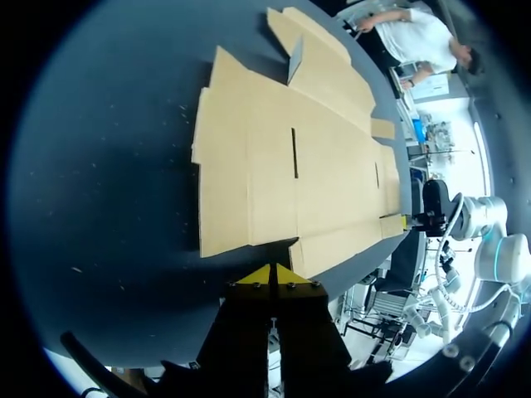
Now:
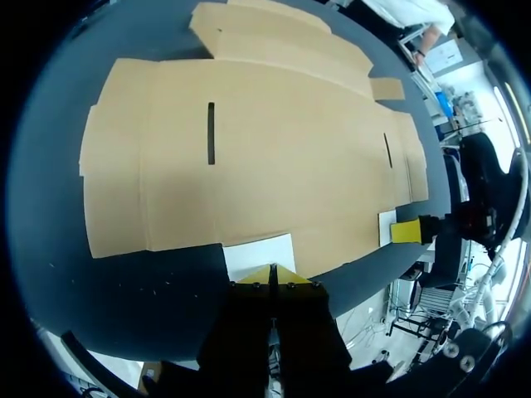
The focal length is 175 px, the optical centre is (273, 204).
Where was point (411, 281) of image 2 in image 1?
[366, 285]
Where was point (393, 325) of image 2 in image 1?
[347, 326]
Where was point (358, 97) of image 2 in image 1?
[364, 133]
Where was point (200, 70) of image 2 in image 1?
[280, 89]
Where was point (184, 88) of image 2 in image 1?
[272, 104]
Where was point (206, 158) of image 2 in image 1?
[293, 173]
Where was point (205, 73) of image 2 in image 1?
[284, 95]
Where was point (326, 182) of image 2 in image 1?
[347, 198]
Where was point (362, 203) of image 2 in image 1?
[362, 213]
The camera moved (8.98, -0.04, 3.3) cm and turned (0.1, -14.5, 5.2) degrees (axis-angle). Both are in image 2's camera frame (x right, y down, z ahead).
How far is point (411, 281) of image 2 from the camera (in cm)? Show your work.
Match in image 1: (366, 285)
Lens distortion: too large to triangulate
Depth: about 98.1 cm
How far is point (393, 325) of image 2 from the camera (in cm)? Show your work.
Match in image 1: (347, 326)
Lens distortion: too large to triangulate
Depth: about 123.4 cm
